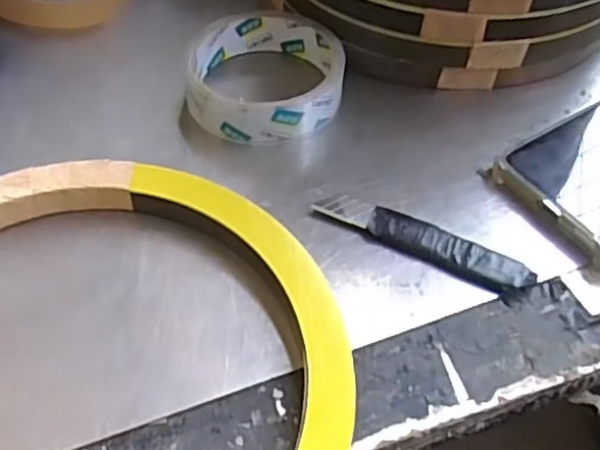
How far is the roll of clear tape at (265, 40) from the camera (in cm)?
38.0
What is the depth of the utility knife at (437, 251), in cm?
31.4
